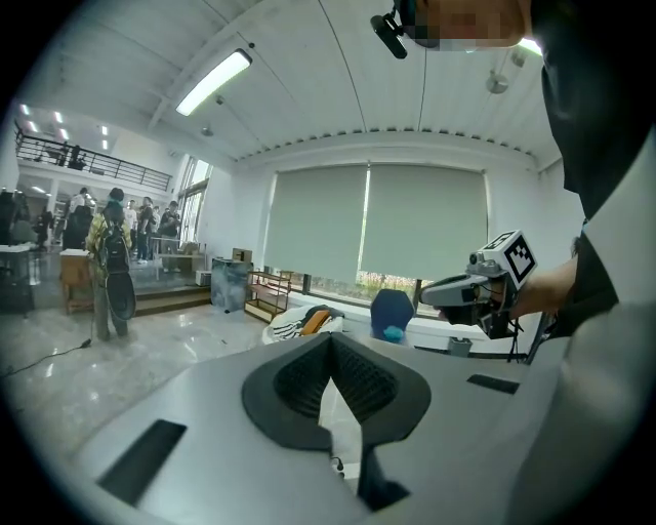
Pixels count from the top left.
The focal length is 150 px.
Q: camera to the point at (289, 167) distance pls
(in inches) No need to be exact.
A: ~101 in.
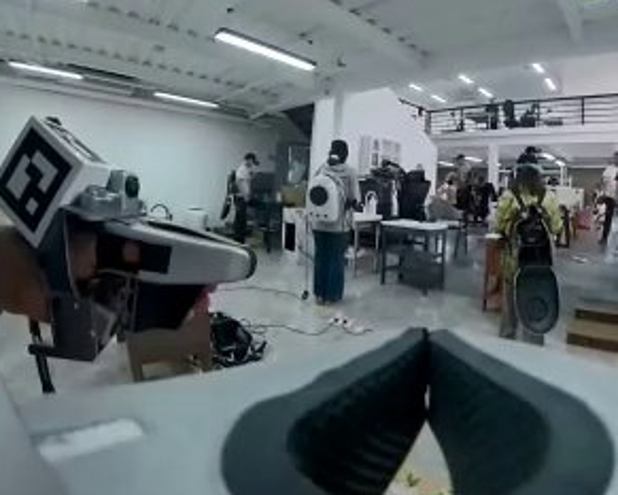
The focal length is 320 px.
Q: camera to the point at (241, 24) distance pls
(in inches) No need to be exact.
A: ~132 in.
